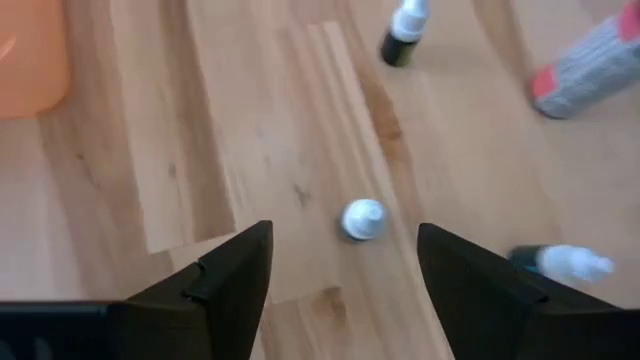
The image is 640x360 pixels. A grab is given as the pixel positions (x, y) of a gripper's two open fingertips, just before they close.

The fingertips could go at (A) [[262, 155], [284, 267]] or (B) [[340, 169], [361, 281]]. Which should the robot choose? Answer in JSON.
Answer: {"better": "B", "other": "misses"}

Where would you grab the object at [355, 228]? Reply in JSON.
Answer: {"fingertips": [[338, 191], [374, 256]]}

